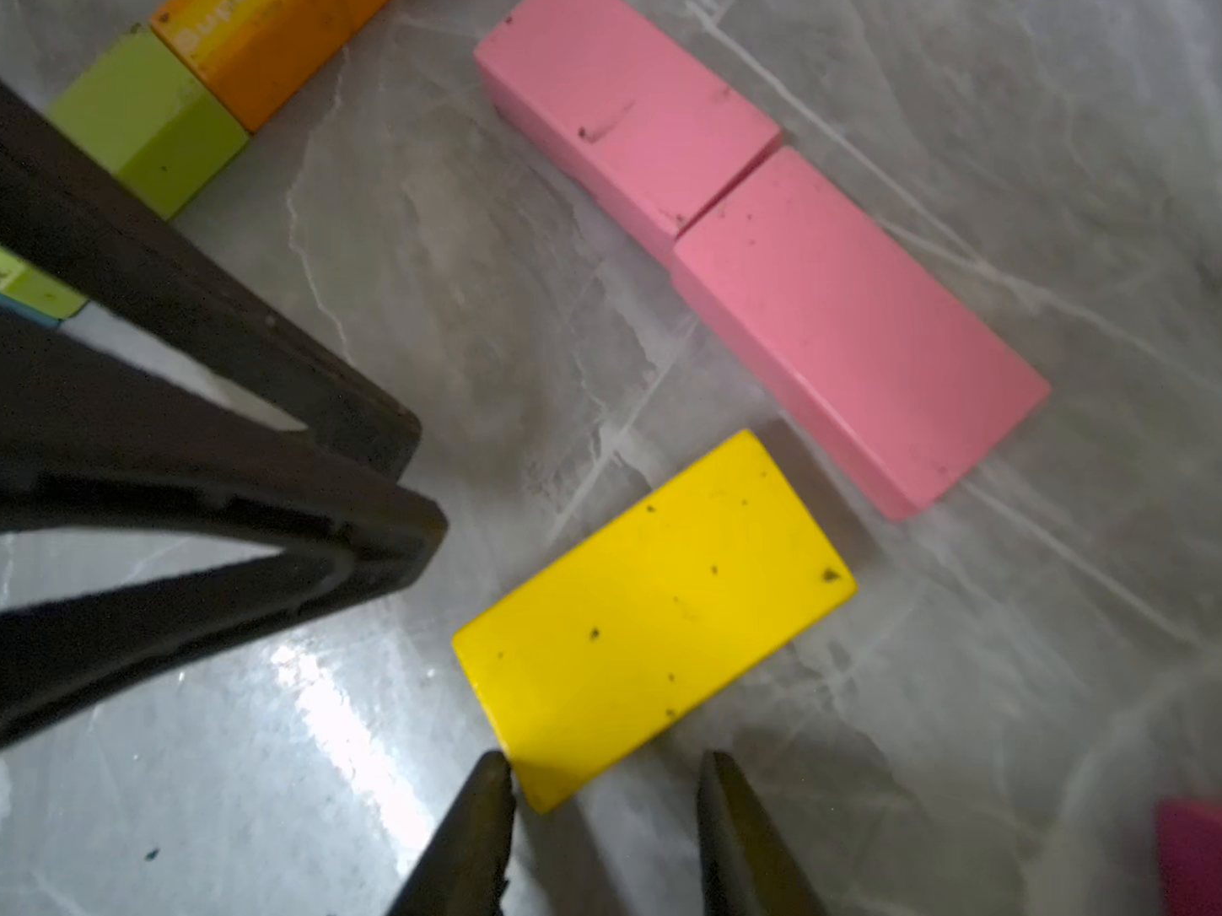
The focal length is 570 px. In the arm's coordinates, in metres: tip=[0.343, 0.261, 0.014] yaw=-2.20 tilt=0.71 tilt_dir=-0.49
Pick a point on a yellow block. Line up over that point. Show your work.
Yellow block: pixel (656, 616)
Spot straight below the gripper: (612, 776)
Error right in the image ≈ 0.008 m
Error up in the image ≈ 0.026 m
Image right, in the arm's axes = (cos(yaw), sin(yaw)) = (cos(-2.20), sin(-2.20)) = (-0.589, -0.808)
Image up, in the arm's axes = (-sin(yaw), cos(yaw)) = (0.808, -0.589)
Move = error right · image right + error up · image up = 0.008 · (-0.589, -0.808) + 0.026 · (0.808, -0.589) = (0.016, -0.022) m
Goal = tip + move = (0.343, 0.261) + (0.016, -0.022) = (0.359, 0.239) m
Length of the move = √(0.016² + (-0.022)²) = 0.027 m
Lined up already (within 0.02 m)? 0.027 ≥ 0.02, so no
